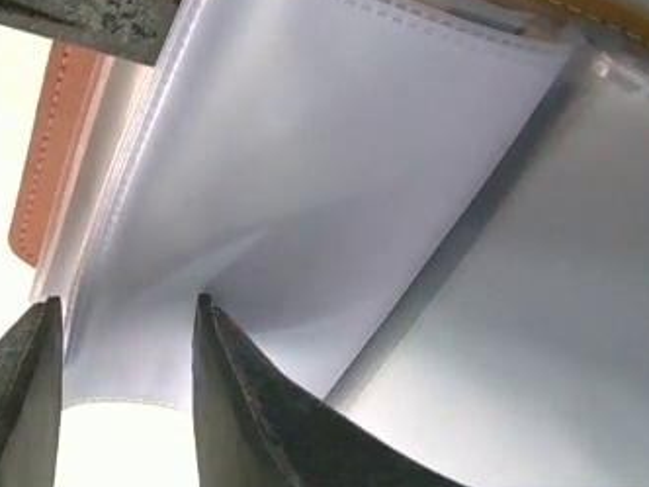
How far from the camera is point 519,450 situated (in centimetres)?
15.0

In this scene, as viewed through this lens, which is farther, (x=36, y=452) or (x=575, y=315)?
(x=575, y=315)

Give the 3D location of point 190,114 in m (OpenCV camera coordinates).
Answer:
(-0.019, -0.018, 0.116)

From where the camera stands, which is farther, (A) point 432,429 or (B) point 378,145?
(A) point 432,429

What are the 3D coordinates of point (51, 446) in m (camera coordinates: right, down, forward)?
(-0.040, 0.030, 0.120)

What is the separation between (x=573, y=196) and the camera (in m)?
0.132

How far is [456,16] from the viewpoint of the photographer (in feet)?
0.386

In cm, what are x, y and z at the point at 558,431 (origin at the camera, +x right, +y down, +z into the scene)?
(3.6, 3.0, 14.6)

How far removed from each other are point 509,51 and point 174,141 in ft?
0.153

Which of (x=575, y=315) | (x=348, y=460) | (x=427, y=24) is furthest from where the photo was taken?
(x=575, y=315)

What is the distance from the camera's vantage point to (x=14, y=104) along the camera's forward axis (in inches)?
7.46

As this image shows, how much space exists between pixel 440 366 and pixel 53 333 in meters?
0.066

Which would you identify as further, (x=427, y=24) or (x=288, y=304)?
(x=288, y=304)

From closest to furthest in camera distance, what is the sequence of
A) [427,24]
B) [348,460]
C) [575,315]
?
[348,460], [427,24], [575,315]

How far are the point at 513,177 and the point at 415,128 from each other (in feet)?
0.061

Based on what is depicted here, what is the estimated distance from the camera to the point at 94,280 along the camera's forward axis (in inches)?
5.19

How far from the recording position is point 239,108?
0.117 meters

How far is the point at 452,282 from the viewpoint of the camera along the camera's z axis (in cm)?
14.4

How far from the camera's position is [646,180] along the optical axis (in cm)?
12.7

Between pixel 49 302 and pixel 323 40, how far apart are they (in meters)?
0.062

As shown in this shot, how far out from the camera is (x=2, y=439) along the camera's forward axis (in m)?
0.082

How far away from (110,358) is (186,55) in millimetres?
60

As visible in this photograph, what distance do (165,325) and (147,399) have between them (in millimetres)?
20
